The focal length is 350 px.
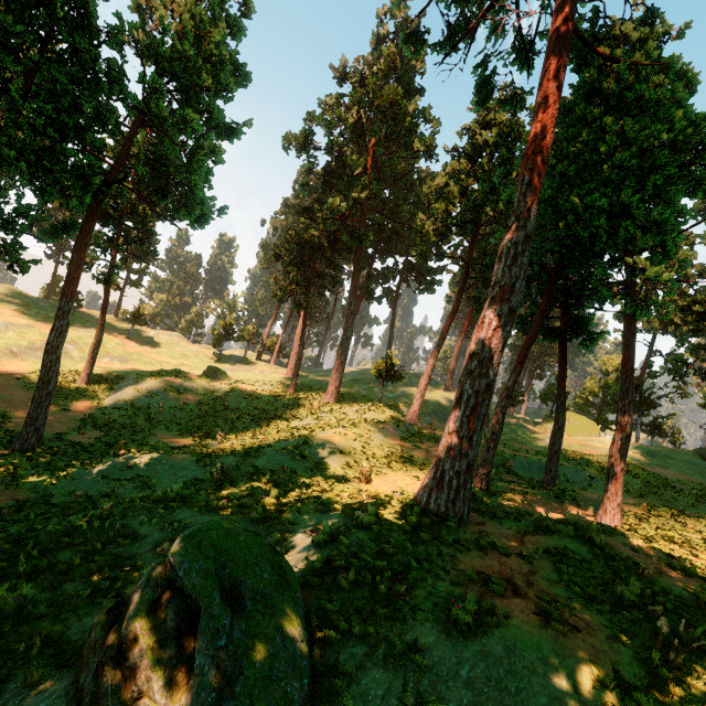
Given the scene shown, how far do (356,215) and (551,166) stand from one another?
33.6 m

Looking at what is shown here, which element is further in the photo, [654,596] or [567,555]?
[567,555]

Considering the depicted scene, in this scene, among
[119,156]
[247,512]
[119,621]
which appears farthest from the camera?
[119,156]

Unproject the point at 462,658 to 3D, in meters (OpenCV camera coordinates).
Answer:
(1.76, 4.88, 5.65)

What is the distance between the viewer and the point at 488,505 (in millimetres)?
12281

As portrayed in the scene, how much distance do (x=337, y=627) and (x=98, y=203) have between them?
22.2 metres

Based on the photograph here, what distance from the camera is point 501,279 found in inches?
445

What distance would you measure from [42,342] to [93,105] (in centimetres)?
2637

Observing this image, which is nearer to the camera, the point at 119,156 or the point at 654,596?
the point at 654,596

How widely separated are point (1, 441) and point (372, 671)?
70.3 ft

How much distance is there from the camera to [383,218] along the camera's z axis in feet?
149

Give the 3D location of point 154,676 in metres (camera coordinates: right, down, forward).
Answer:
(-2.54, 4.16, 4.54)

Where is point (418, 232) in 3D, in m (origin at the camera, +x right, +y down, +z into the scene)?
(6.03, -11.09, 32.41)

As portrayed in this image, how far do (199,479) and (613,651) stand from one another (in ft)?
44.9

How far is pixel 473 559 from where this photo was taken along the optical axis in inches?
334

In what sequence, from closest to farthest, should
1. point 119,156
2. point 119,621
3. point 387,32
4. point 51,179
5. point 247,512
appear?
point 119,621 < point 247,512 < point 51,179 < point 119,156 < point 387,32

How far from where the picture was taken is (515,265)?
441 inches

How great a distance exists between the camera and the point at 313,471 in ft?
50.0

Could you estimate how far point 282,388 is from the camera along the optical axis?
3669 centimetres

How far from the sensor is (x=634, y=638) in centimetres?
651

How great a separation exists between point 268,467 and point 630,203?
18.3 m

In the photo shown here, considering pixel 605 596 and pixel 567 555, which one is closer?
pixel 605 596

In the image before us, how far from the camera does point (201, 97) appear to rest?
19.4 meters
